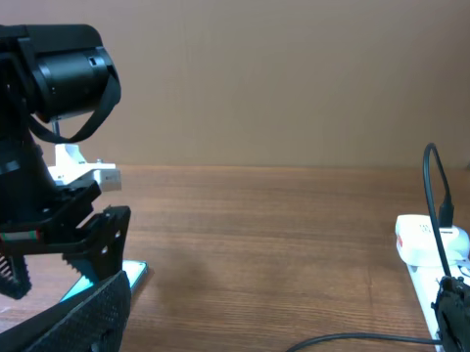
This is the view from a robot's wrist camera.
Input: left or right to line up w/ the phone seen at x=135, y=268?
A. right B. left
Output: B
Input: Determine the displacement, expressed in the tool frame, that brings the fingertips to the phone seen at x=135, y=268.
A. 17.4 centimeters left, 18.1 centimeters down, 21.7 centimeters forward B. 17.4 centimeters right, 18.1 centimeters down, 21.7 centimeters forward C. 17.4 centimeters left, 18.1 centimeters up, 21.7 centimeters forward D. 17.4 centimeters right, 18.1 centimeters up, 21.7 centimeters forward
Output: A
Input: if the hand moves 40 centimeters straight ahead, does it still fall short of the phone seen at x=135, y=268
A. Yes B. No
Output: B
